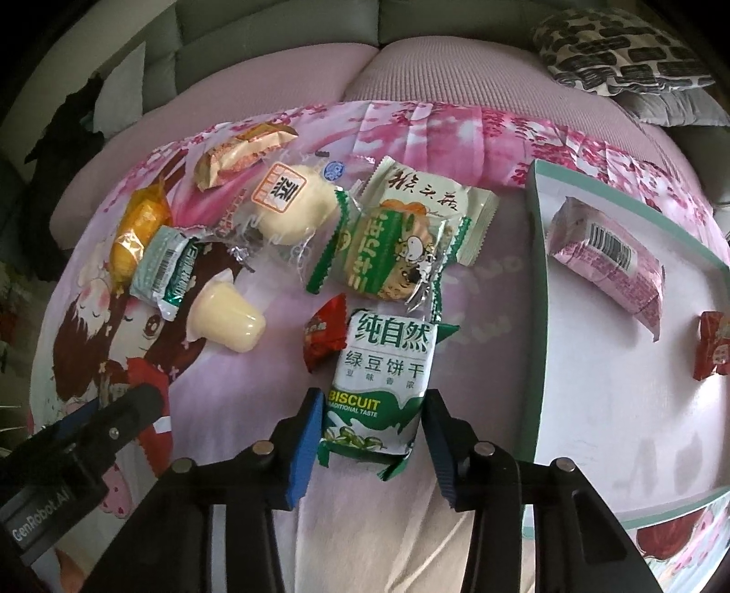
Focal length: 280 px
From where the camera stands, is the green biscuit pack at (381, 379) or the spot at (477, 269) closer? The green biscuit pack at (381, 379).
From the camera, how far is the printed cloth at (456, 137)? 206 mm.
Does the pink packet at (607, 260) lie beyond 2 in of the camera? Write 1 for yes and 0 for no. 1
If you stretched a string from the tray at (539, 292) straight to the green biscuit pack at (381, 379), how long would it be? 96 mm.
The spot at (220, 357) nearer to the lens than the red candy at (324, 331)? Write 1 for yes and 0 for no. 0
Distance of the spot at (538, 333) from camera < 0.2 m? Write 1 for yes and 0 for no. 1
